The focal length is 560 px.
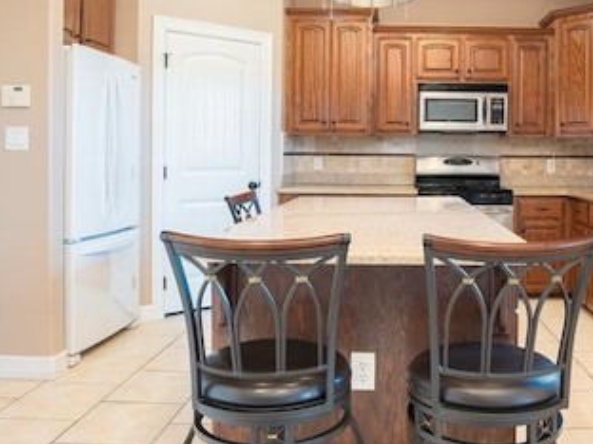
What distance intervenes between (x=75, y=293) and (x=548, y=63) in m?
3.82

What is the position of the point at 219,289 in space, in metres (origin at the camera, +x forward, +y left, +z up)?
(1.44, 0.17, -0.16)

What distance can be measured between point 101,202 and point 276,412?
233 centimetres

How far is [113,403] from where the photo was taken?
2832 millimetres

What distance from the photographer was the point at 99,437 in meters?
2.52

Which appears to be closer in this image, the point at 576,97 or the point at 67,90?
the point at 67,90

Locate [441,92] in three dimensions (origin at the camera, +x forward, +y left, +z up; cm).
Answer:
(452, -124, 111)

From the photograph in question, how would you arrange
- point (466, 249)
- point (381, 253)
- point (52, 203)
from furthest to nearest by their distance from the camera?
point (52, 203) → point (381, 253) → point (466, 249)

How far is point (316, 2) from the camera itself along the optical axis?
491 cm

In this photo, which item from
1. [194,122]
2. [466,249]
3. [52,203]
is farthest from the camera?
[194,122]

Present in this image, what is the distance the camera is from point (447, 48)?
4.50m

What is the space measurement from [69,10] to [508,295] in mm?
2836

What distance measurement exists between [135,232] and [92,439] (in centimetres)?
155

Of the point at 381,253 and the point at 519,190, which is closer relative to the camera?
the point at 381,253

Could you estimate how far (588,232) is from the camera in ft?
12.4

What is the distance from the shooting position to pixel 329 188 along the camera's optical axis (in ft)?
15.6

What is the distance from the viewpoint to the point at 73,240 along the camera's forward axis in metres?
3.22

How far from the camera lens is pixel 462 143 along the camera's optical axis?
15.8ft

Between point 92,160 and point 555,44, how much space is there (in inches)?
140

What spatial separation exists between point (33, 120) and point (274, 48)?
197 cm

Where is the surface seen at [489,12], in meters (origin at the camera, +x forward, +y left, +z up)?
(4.68, -1.75, 1.90)

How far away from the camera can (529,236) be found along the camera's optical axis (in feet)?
13.8

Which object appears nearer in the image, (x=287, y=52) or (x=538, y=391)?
(x=538, y=391)
